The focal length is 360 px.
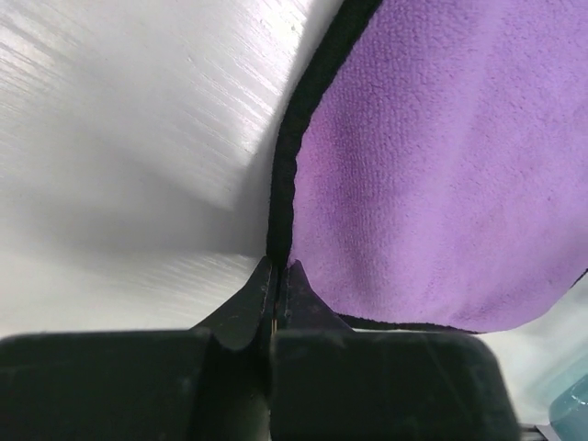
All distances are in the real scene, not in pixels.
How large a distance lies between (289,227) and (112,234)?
6.4cm

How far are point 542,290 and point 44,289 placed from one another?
0.981ft

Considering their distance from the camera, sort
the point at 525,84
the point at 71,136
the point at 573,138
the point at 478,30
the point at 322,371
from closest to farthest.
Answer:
the point at 322,371 → the point at 71,136 → the point at 478,30 → the point at 525,84 → the point at 573,138

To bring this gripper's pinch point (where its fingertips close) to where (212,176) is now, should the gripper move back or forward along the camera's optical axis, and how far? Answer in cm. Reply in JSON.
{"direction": "back", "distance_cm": 2.7}

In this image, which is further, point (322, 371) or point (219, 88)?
point (219, 88)

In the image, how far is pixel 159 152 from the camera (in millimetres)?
112

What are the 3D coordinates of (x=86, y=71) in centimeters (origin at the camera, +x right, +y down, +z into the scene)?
(-5.5, -4.0, 9.3)

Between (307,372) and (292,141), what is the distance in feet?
0.331

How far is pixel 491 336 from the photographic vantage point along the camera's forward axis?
0.300 metres

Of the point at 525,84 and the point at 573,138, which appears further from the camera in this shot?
the point at 573,138

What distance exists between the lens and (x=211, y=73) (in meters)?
0.104

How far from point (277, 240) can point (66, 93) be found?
84 millimetres

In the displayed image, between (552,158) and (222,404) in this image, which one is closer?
(222,404)

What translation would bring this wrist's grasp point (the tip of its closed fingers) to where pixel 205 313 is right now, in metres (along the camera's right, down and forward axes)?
(-0.035, 0.023, 0.010)

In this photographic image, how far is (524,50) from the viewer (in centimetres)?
13.7

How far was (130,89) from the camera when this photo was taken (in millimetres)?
98

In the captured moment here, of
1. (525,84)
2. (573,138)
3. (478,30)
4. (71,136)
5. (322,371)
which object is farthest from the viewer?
(573,138)

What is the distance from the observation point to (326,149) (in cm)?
13.0

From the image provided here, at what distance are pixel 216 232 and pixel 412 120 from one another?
8.5 centimetres

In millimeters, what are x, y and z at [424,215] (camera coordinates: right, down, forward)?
(58, -5, 164)

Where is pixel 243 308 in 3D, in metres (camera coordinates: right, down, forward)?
(-0.014, 0.021, 0.091)

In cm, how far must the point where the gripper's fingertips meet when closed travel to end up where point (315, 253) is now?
1.7

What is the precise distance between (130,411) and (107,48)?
94 millimetres

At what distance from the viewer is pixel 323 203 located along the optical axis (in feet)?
0.472

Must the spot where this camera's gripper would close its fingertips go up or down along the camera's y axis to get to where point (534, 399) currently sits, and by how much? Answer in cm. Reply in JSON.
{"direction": "down", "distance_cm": 21.8}

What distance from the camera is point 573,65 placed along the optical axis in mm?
151

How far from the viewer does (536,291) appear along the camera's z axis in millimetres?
255
